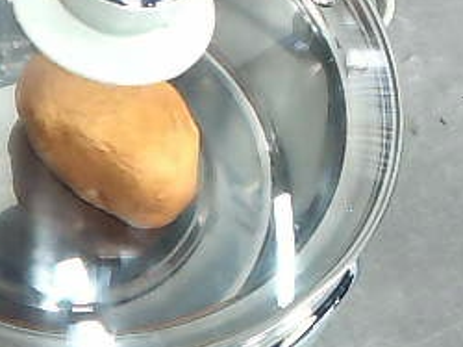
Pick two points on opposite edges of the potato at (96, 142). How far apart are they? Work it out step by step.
Real size ~ 7.6 cm
Edges: (27, 128), (199, 165)
Size in the image = sqrt((199 - 27)**2 + (165 - 128)**2) = 176 px
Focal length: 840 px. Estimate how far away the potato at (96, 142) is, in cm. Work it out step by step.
Depth = focal length * real size / size in the image = 840 * 7.6 / 176 = 36.3 cm
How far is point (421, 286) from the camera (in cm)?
46.7
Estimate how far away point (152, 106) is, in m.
0.349
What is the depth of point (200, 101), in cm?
43.7
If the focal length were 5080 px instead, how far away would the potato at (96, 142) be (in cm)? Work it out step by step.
Depth = focal length * real size / size in the image = 5080 * 7.6 / 176 = 219.4 cm
